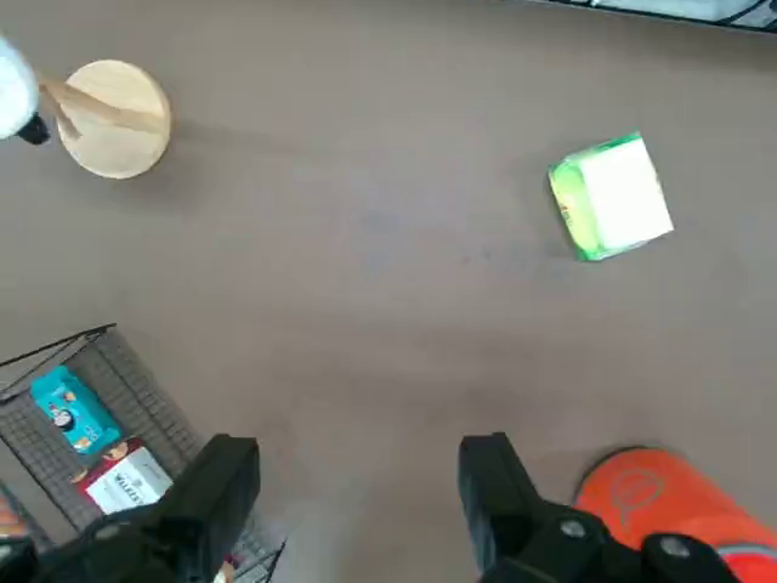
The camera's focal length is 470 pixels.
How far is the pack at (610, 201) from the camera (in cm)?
55.2
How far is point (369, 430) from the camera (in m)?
0.651
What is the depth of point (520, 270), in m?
0.621
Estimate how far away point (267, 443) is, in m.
0.658
